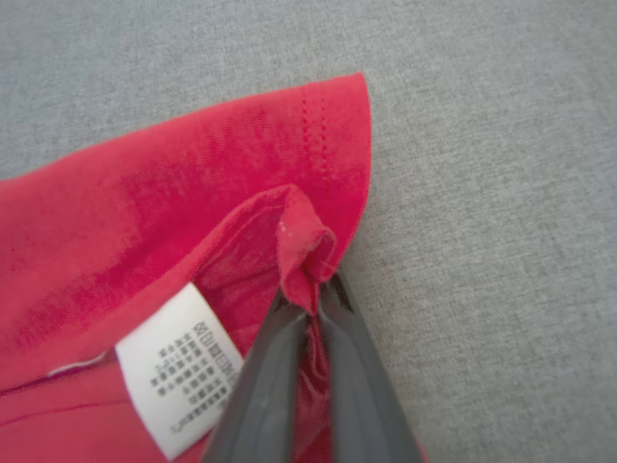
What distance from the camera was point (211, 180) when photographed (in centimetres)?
10.6

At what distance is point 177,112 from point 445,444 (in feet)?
0.458

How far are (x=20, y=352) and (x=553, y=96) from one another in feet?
0.654

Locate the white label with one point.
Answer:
(184, 367)

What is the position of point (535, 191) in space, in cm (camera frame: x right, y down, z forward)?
(7.2, -1.3, 9.6)

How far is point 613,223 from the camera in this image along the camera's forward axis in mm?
90

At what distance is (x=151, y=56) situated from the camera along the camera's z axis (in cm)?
13.6

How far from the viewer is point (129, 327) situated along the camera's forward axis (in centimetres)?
9.6

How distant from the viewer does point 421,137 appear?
0.106 metres

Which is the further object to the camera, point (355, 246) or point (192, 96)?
point (192, 96)

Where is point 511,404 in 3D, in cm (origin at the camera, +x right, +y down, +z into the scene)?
(5.5, 4.7, 7.8)

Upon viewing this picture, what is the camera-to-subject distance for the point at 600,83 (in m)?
0.108

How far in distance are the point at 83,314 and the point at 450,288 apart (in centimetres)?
11.6

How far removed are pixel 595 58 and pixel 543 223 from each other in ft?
0.245

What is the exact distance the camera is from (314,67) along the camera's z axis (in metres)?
0.122

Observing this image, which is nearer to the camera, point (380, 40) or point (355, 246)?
point (355, 246)

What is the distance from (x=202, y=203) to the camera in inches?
4.15

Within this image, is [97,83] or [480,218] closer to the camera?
[480,218]
